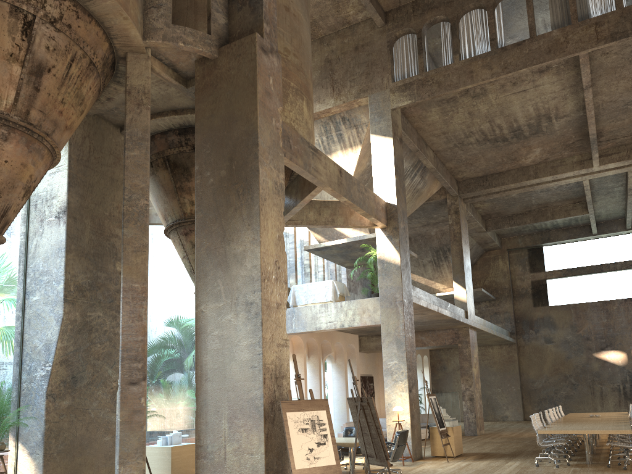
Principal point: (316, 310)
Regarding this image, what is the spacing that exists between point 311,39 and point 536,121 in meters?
6.98

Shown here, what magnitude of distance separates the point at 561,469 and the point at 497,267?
62.9 feet

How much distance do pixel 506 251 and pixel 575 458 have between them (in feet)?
58.5

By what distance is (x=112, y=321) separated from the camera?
9091 millimetres

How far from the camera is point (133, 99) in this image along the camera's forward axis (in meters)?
7.37

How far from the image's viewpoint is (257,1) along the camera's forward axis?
7.66 meters

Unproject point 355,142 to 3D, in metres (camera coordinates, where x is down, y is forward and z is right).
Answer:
(-4.77, 15.38, 1.13)

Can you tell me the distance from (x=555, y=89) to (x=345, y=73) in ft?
18.3

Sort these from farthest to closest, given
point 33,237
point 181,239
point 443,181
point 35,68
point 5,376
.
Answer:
point 5,376
point 443,181
point 181,239
point 33,237
point 35,68

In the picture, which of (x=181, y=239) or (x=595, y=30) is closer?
(x=181, y=239)

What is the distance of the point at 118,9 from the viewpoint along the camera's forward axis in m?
6.65

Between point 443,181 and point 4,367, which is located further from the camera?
point 4,367

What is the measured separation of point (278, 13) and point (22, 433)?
336 inches

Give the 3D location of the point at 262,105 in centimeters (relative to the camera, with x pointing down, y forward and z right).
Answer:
(-275, 728, -72)

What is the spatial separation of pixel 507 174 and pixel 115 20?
15856 mm

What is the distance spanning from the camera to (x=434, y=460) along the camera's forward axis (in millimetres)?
12596

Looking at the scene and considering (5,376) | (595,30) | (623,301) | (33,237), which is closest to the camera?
(33,237)

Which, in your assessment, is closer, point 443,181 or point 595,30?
point 595,30

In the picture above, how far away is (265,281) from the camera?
6891 millimetres

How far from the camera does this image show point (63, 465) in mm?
8387

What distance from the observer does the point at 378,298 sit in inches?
547

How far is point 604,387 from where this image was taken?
25.5 m

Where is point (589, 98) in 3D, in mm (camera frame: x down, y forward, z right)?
(-5395, 13809, 6953)
